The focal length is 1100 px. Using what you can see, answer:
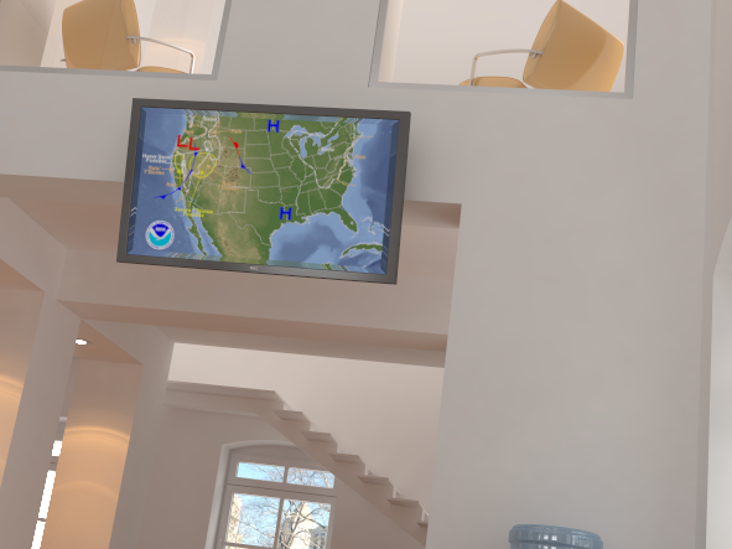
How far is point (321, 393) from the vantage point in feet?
38.4

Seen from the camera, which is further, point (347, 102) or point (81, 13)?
point (81, 13)

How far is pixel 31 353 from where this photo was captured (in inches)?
307

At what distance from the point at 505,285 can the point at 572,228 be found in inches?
16.5

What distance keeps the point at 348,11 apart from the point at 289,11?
0.32m

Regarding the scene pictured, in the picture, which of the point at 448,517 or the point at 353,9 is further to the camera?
the point at 353,9

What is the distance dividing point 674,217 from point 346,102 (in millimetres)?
1699

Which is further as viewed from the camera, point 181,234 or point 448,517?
point 181,234

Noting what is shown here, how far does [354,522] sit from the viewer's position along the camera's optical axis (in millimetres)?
11228

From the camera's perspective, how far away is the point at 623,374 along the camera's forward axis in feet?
16.2

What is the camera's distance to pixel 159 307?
26.2 ft

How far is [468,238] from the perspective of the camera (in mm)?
5229

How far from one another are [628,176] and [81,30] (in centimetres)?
301

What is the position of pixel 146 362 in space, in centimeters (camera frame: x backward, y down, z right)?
(-1009, 81, -202)

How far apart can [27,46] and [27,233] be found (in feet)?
6.47

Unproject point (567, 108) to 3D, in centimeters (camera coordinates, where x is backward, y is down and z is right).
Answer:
(-537, -81, 98)

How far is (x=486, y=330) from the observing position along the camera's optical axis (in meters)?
5.08

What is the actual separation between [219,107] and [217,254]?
0.72 meters

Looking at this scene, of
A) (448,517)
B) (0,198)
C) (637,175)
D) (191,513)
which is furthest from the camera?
(191,513)

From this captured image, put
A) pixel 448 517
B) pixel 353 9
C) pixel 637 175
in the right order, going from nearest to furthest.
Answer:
pixel 448 517 → pixel 637 175 → pixel 353 9

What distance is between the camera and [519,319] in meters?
5.07

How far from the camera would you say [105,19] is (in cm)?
594

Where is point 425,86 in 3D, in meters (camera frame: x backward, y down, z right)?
(-5.53, -0.95, 0.30)
